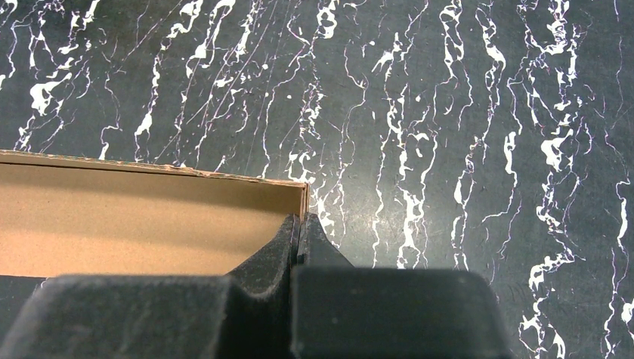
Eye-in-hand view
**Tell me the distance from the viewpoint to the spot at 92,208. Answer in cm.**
~18.0 cm

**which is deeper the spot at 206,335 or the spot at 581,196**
the spot at 581,196

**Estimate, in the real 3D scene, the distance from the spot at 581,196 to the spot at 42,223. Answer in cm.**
~50.6 cm

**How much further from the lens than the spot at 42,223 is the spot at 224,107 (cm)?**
~20.6 cm

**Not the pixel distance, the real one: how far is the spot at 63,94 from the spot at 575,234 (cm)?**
~61.5 cm

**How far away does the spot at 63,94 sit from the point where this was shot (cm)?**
~38.0 cm

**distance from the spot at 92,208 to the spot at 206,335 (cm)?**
~18.8 cm

